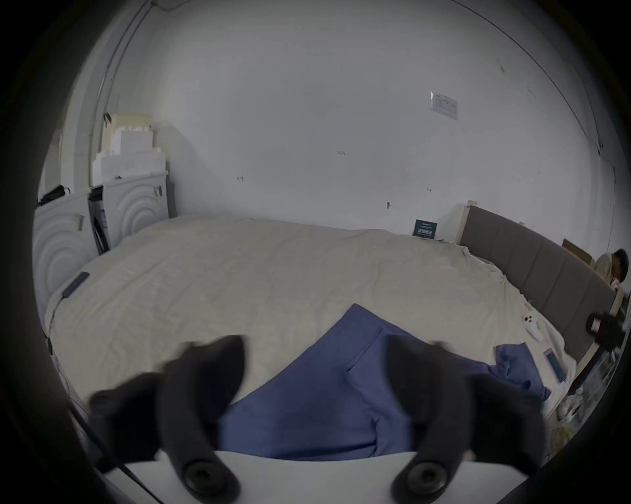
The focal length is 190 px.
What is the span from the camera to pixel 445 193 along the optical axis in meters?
1.04

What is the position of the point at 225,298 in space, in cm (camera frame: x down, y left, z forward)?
(11.7, 23.3, 43.6)

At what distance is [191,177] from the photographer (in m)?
1.13

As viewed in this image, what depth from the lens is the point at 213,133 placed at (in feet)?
3.25

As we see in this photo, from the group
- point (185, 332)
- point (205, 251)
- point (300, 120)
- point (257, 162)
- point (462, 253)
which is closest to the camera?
point (185, 332)

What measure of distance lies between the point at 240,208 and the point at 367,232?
2.837 ft

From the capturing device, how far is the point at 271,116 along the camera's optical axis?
0.94 meters

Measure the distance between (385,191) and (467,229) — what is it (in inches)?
24.81

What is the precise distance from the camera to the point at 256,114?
935mm

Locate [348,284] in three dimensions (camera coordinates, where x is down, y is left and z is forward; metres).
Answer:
(0.097, -0.098, 0.557)

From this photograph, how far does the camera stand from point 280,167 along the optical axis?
1079 mm

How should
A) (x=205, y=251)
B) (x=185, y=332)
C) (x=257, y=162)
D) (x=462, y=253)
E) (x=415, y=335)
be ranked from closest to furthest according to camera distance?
(x=185, y=332) < (x=415, y=335) < (x=205, y=251) < (x=462, y=253) < (x=257, y=162)

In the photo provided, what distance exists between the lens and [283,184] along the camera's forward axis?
3.682ft

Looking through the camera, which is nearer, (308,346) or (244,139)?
(308,346)

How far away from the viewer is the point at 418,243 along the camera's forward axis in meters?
0.99

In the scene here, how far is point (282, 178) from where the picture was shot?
110.5cm

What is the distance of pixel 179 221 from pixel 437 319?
4.449 feet

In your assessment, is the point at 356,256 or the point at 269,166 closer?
the point at 356,256

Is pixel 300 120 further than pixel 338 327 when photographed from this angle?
Yes

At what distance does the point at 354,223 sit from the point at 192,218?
1.06 metres

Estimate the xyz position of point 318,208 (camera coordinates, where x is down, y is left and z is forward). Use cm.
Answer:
(-28.5, -1.6, 116.6)

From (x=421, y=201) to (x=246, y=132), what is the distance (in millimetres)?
1236

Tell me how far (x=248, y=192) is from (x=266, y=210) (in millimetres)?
177
